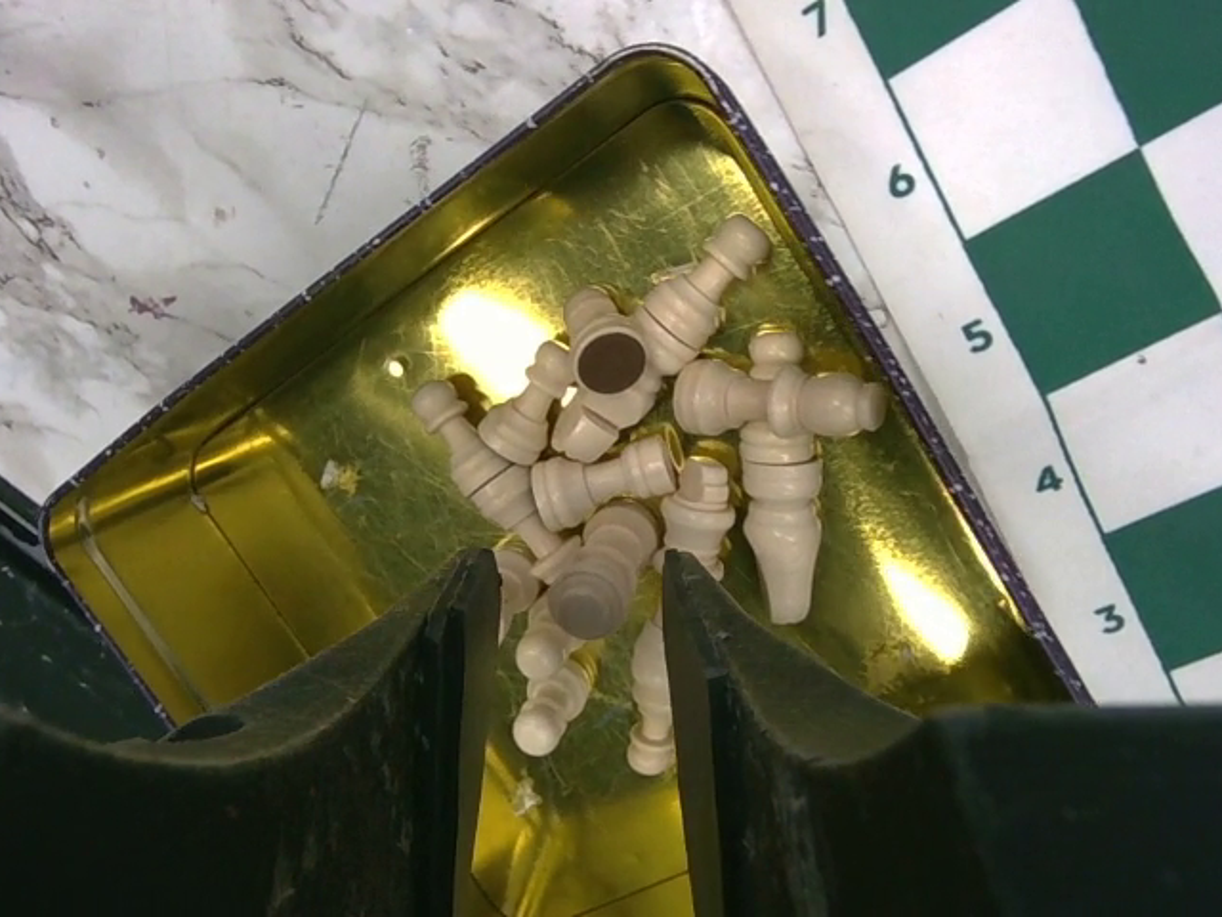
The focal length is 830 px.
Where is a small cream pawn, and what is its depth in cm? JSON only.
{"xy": [558, 696], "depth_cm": 19.9}
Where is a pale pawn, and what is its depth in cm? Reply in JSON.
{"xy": [592, 591], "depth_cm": 16.9}
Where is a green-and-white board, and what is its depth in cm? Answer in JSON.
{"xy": [1116, 172], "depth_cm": 16.6}
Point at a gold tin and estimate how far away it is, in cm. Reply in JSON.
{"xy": [266, 511], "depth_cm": 22.4}
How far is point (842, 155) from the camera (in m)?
0.176
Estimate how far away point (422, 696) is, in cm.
8.9
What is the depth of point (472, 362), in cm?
20.3
